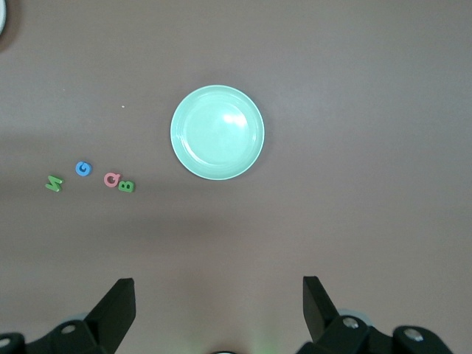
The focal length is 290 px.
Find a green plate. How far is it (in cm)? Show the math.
Position in the image: (217, 125)
Edges: (217, 85), (217, 179)
Size in pixels = 179 - 85 = 94 px
Actual size ≈ 19.7 cm
Distance = focal length * actual size / size in pixels = 290 * 19.7 / 94 = 60.8 cm
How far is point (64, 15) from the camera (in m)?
0.596
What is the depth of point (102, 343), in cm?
11.5
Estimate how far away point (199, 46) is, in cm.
60.0
